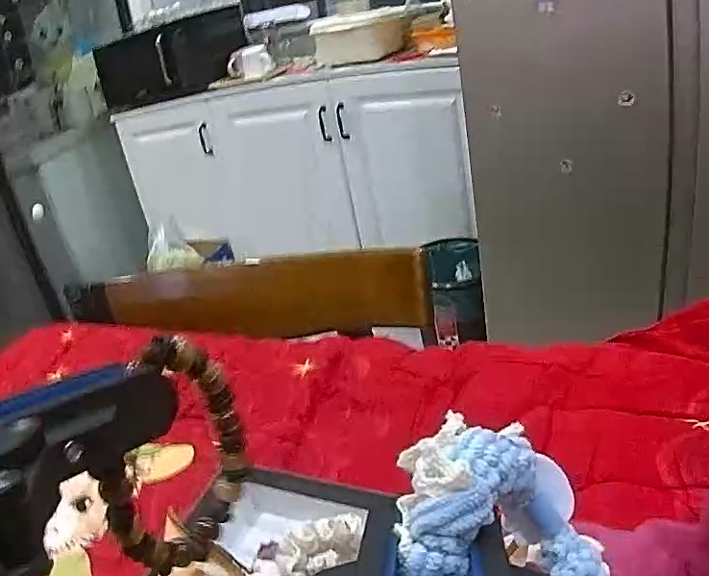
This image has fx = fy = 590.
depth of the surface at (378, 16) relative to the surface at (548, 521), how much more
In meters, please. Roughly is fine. 1.5 m
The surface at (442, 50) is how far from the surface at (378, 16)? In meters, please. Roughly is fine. 0.2 m
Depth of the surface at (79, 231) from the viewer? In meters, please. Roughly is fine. 2.1 m
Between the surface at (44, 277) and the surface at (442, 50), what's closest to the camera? the surface at (442, 50)
